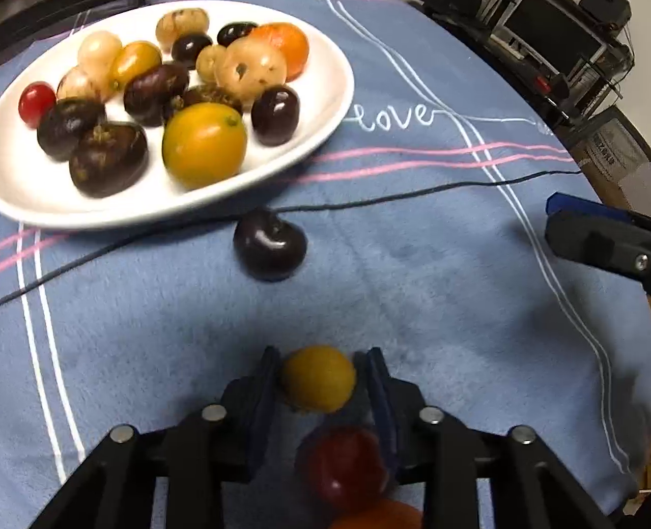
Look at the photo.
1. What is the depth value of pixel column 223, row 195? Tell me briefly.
It's 4.4 inches away.
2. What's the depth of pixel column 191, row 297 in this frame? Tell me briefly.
It's roughly 4.9 inches from the lens.
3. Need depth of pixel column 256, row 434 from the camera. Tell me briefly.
Looks like 2.9 inches.
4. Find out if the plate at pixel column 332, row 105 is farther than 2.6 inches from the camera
Yes
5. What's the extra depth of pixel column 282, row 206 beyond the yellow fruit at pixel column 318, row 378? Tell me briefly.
2.0 inches.
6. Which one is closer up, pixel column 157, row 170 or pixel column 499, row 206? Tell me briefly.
Pixel column 157, row 170, by the look of it.
